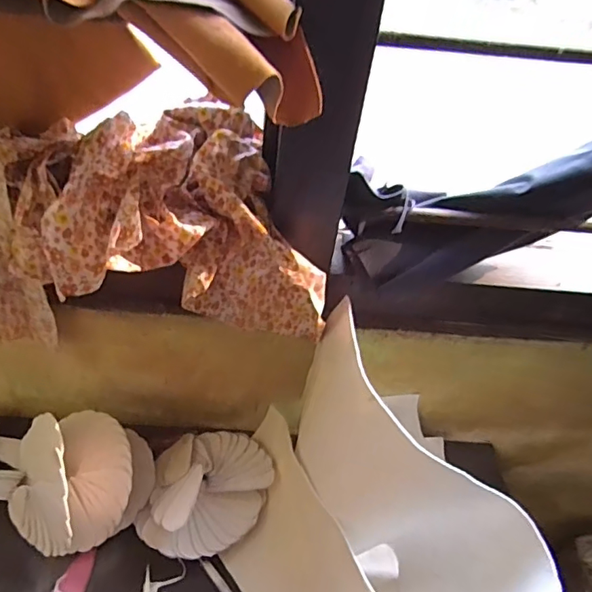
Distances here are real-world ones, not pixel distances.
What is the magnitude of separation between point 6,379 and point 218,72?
1.429 feet

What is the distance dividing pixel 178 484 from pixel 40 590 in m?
0.16

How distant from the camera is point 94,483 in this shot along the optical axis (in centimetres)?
48.5

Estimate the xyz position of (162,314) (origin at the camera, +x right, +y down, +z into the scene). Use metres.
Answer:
(-0.137, 0.021, 0.507)

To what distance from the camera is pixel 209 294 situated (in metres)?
0.50

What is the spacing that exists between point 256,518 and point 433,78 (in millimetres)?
1054

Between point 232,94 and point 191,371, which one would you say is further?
point 191,371

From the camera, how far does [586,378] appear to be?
578mm

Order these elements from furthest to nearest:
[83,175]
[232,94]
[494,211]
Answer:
1. [494,211]
2. [83,175]
3. [232,94]

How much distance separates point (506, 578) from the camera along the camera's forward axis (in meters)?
0.41

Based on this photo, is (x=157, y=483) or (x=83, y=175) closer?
(x=83, y=175)

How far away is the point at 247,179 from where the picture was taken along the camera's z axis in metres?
0.43

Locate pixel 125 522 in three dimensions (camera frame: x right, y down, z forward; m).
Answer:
(-0.178, 0.236, 0.495)

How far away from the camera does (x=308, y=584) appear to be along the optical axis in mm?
443

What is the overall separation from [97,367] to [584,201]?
0.51 metres

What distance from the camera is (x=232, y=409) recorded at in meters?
0.60

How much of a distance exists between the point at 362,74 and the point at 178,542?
449 mm

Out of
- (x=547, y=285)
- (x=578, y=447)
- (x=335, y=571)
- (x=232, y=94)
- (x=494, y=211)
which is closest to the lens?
(x=232, y=94)

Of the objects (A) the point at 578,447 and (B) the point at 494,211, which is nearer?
(B) the point at 494,211

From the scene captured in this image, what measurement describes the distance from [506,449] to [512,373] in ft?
0.47

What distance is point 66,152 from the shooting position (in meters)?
0.40

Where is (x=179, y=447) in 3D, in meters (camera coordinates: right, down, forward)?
(-0.135, 0.175, 0.559)

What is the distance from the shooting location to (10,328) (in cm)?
48.9
